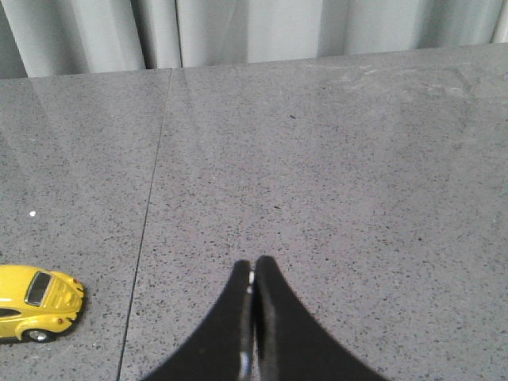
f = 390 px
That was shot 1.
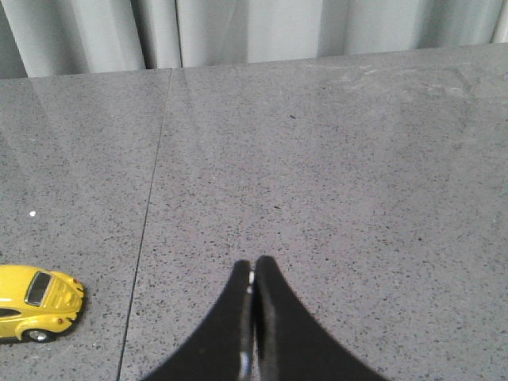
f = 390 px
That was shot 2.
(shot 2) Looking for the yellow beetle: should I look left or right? left
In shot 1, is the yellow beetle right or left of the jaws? left
